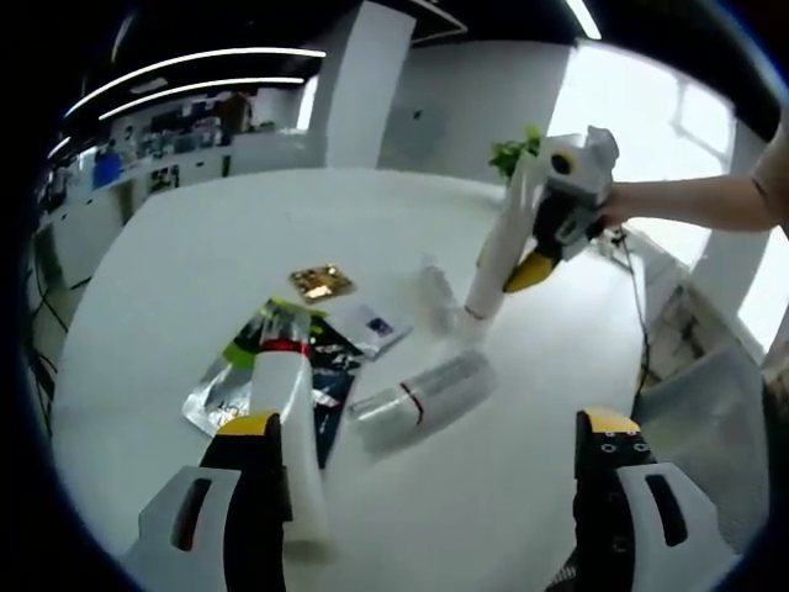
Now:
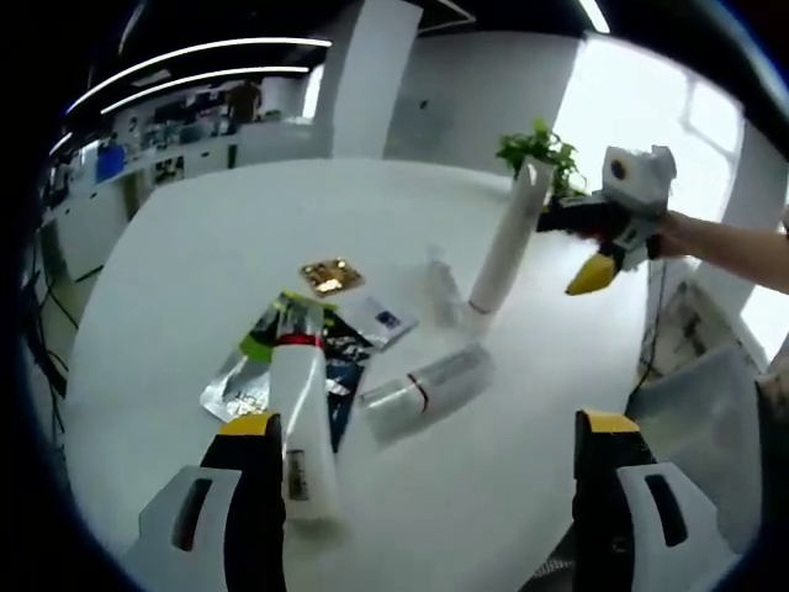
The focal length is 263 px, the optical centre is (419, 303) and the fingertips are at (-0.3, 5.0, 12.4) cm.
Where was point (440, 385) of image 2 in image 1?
[436, 395]
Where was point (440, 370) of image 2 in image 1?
[436, 379]
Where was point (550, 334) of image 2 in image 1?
[549, 340]
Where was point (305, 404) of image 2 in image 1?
[289, 416]
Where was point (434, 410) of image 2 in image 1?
[429, 421]
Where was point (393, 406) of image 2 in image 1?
[386, 417]
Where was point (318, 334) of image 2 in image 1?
[304, 341]
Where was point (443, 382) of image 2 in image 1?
[439, 392]
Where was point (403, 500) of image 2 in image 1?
[398, 517]
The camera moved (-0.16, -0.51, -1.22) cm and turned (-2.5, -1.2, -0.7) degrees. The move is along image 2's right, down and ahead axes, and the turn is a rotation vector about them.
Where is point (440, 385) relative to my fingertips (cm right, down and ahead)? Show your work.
Match in image 1: (436, 395)
Lens distortion: small
With the camera's turn undone = (436, 395) rotated by (2.5, 1.2, 0.7) degrees = (440, 383)
Shift in y = 383 - 385 = -2 px, too small to triangulate
Depth ≈ 18.7 cm
Right of the camera ≈ 1.6 cm
Down from the camera ≈ 6.0 cm
Offset = (right, down, depth) - fingertips = (1.6, 6.0, 18.7) - (-0.3, 5.0, 12.4) = (1.9, 1.0, 6.3) cm
Would closing now pinch that exact spot? no
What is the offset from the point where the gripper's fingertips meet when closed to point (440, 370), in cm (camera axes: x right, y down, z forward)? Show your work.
Match in image 1: (436, 379)
Lens distortion: small
With the camera's turn undone = (436, 379) rotated by (2.5, 1.2, 0.7) degrees = (440, 367)
Shift in y = 367 - 370 = -3 px, too small to triangulate
Depth ≈ 19.6 cm
Right of the camera = (x - centre x) × depth / focal length = (440 - 419) × 19.6 / 263 = 1.6 cm
Down from the camera = (y - centre y) × depth / focal length = (370 - 303) × 19.6 / 263 = 5.0 cm
Offset = (right, down, depth) - fingertips = (1.6, 5.0, 19.6) - (-0.3, 5.0, 12.4) = (1.9, 0.0, 7.2) cm
Would closing now pinch that exact spot? no
